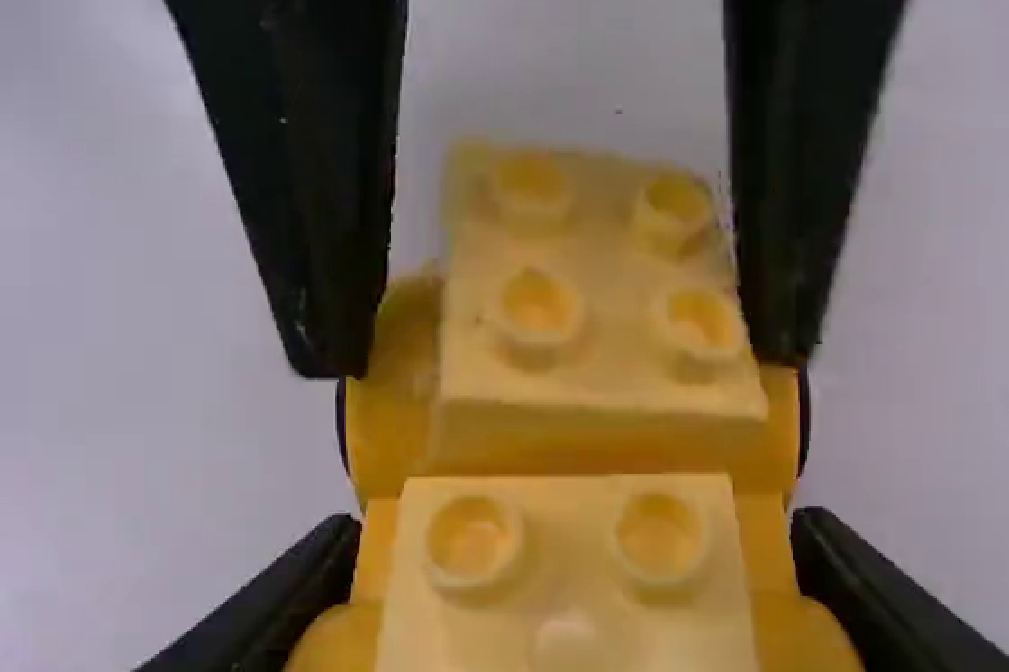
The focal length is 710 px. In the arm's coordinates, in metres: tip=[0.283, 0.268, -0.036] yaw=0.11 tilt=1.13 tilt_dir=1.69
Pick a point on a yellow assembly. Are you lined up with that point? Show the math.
Yellow assembly: at (566, 638)
Going straight down, the gripper lands at: (583, 553)
Offset right in the image ≈ -0.001 m
Offset up in the image ≈ -0.017 m
Image right, in the arm's axes = (cos(yaw), sin(yaw)) = (cos(0.11), sin(0.11)) = (0.994, 0.110)
Image up, in the arm's axes = (-sin(yaw), cos(yaw)) = (-0.110, 0.994)
Move = offset right * image right + offset up * image up = -0.001 * (0.994, 0.110) + (-0.017) * (-0.110, 0.994) = (0.001, -0.017) m
New position = tip + move = (0.283, 0.268) + (0.001, -0.017) = (0.284, 0.251) m
Length of the move = sqrt(0.001^2 + (-0.017)^2) = 0.017 m
Lined up (within 0.02 m)? 0.017 < 0.02, so yes
